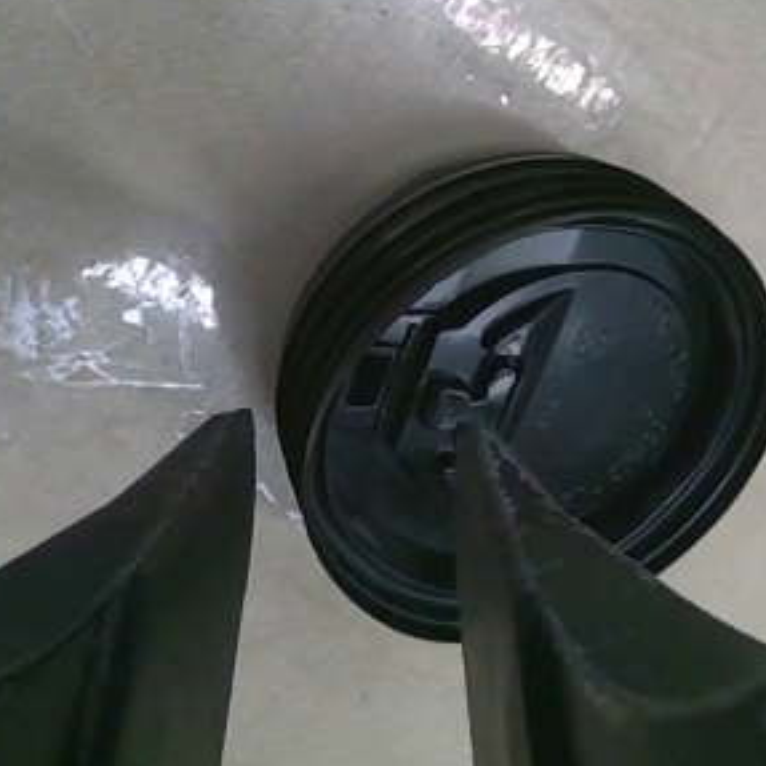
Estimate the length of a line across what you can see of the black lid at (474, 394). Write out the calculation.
Actual size ≈ 9.0 cm
Edges: (286, 458), (764, 297)
Size in the image = √((764 − 286)² + (458 − 297)²) = 504 px
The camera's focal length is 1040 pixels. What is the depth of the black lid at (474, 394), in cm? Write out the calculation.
Depth = focal length × actual size / size in the image = 1040 × 9.0 / 504 = 18.6 cm
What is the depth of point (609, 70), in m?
0.204
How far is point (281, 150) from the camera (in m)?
0.188
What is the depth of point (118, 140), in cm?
17.7
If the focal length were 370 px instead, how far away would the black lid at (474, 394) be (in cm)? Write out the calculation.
Depth = focal length × actual size / size in the image = 370 × 9.0 / 504 = 6.6 cm
